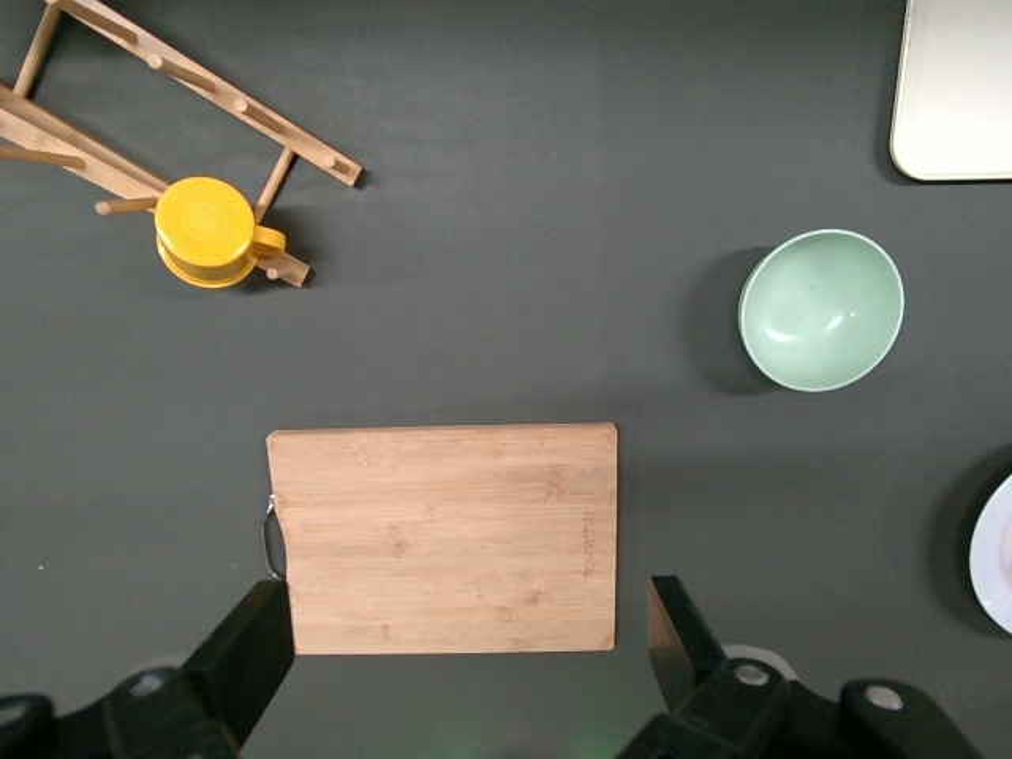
> Physically speaking, which is wider, the cutting board at (437,538) or the pale green bowl at (819,309)?
[a] the pale green bowl
[b] the cutting board
[b] the cutting board
> Which way across the photo must the cutting board at (437,538) be dragged so that it reaches the yellow mug at (209,236)? Pick right or left.
[a] left
[b] right
[a] left
> State whether the pale green bowl at (819,309) lies to the right or left of the cutting board at (437,538) as seen in the image.
[a] right
[b] left
[a] right
> To land on the cutting board at (437,538), should the yellow mug at (209,236) move up or down on screen?
[a] up
[b] down
[b] down
> If the robot picked up the pale green bowl at (819,309), which way would it have to carry it in the image to reach the cutting board at (437,538), down or up?
[a] down
[b] up
[a] down
